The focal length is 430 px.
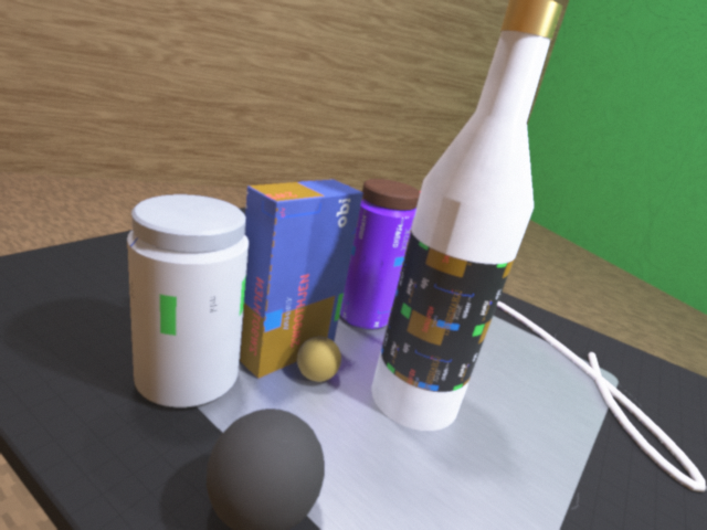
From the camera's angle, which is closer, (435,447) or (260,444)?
(260,444)

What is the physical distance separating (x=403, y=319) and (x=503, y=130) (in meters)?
0.145

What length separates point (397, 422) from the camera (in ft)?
1.142

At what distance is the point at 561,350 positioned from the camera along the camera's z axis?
48.8 centimetres

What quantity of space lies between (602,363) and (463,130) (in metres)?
0.351

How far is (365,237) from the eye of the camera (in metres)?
0.419

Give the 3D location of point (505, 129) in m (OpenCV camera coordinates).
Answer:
(0.093, -0.083, 0.266)

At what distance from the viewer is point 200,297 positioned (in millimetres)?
281

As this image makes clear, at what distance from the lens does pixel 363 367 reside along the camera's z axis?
404 millimetres

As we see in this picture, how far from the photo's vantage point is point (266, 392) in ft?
1.157

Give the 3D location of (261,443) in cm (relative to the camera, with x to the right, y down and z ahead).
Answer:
(-4.8, 9.4, 22.8)

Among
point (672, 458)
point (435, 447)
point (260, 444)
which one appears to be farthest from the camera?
point (672, 458)

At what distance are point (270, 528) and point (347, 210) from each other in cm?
22.6

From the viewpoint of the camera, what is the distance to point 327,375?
0.361 meters

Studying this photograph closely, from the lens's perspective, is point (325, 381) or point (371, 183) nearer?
point (325, 381)

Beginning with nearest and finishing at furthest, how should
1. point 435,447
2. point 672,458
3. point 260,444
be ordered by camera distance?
point 260,444, point 435,447, point 672,458

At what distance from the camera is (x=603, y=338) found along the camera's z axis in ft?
1.770

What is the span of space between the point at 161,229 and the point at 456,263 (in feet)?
0.609

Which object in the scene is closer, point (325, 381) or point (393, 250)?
point (325, 381)

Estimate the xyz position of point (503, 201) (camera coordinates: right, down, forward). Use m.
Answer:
(0.092, -0.039, 0.268)

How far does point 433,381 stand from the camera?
0.324 meters

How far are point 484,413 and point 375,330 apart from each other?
0.138 meters

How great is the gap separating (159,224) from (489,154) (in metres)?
0.206
